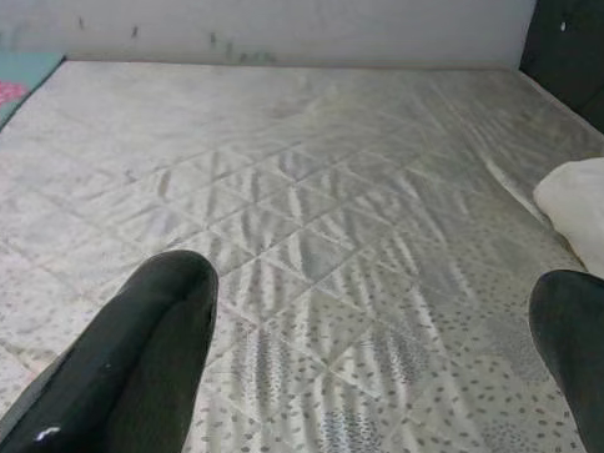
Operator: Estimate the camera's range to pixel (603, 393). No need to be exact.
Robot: 7cm.
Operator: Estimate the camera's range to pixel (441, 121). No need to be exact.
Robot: 108cm.
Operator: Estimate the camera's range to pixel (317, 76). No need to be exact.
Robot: 127cm.
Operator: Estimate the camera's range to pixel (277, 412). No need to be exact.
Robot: 49cm.
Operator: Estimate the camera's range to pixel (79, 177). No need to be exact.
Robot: 84cm.
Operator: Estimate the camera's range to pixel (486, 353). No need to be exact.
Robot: 56cm.
